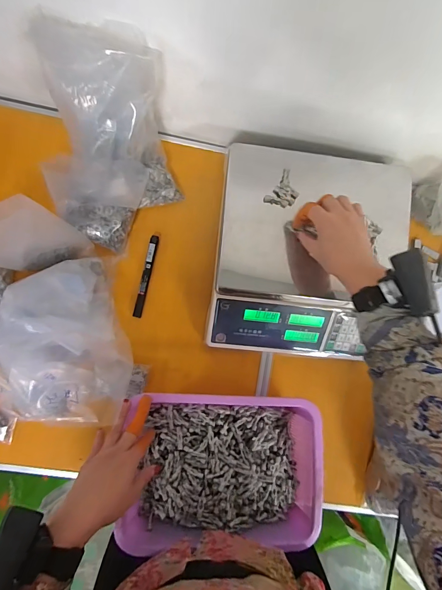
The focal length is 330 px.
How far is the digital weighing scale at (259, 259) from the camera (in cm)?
54.4
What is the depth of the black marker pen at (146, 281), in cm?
56.4
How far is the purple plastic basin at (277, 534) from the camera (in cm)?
51.8
